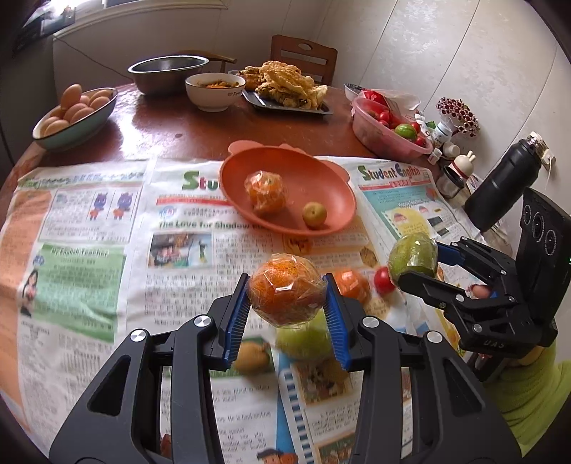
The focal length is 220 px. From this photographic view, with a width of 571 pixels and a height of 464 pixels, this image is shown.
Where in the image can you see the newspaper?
[89, 286]

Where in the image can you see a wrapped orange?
(286, 293)

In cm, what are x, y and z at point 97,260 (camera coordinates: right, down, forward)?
(-17.6, 3.0, 14.9)

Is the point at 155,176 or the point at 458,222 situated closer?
the point at 155,176

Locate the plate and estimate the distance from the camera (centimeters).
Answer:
[335,186], 27.2 centimeters

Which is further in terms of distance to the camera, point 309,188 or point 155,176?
point 309,188

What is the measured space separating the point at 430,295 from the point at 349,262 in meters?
0.109

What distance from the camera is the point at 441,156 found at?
534mm

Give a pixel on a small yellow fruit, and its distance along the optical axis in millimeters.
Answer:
[314,214], 223 millimeters

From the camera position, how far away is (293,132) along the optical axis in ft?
1.213

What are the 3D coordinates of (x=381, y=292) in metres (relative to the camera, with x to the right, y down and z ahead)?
(0.100, 0.067, 0.208)

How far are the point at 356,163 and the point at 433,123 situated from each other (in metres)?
0.643

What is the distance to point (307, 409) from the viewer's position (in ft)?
0.425

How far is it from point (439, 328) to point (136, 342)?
29.7 centimetres

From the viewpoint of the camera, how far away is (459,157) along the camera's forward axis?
434mm

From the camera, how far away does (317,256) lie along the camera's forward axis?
221mm

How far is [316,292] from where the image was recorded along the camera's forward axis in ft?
0.336

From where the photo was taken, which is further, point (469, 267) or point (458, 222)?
point (458, 222)

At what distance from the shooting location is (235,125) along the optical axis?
0.338m

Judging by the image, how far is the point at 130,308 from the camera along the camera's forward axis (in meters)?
0.138

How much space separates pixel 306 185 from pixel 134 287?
0.227 m
